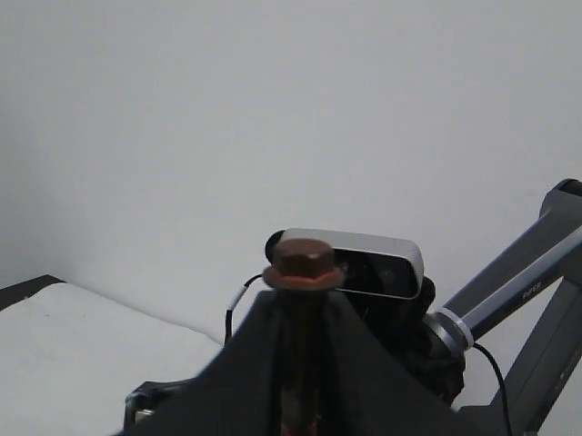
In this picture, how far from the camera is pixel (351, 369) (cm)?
7.9

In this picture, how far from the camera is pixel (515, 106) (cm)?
55.5

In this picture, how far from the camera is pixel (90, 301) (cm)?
79.4

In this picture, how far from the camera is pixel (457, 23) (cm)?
54.6

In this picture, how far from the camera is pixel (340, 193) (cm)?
63.5

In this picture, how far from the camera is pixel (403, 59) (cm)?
57.2

